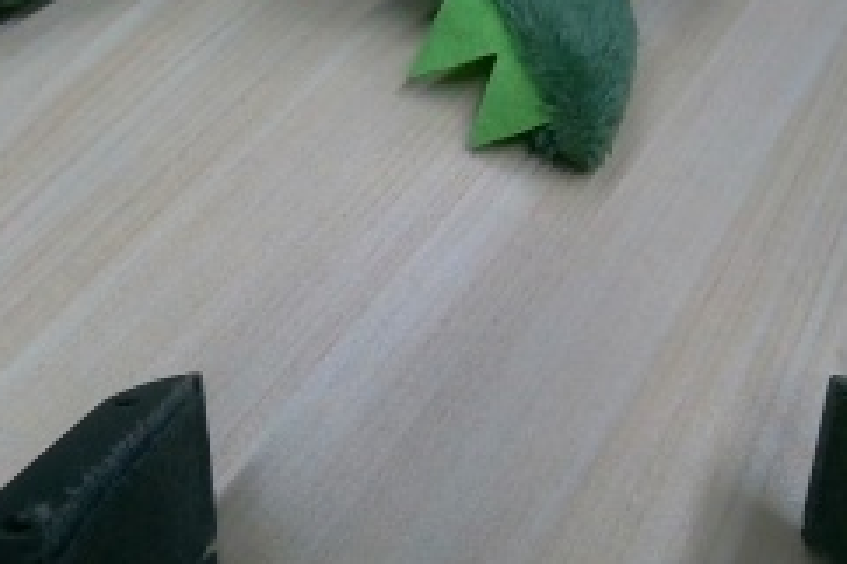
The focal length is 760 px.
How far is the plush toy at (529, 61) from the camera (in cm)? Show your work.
Real size: about 3.8 cm
Edge pixels: (418, 61), (635, 61)
Apparent size = 635 - 418 = 217 px
Distance = focal length * real size / apparent size = 760 * 3.8 / 217 = 13.3 cm
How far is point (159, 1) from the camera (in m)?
0.155
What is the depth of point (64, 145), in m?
0.136
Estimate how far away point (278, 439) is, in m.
0.110
